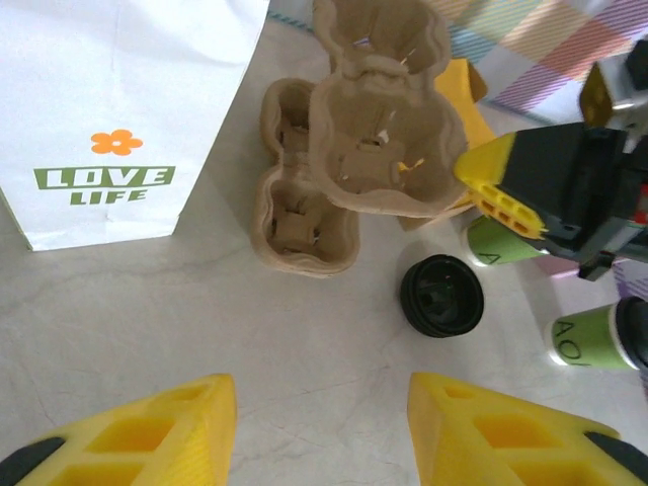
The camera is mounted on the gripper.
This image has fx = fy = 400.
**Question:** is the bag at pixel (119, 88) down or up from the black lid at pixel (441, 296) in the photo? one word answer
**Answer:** up

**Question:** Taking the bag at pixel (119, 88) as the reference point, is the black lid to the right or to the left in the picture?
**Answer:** right

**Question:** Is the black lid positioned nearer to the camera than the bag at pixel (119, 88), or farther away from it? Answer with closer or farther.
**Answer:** farther

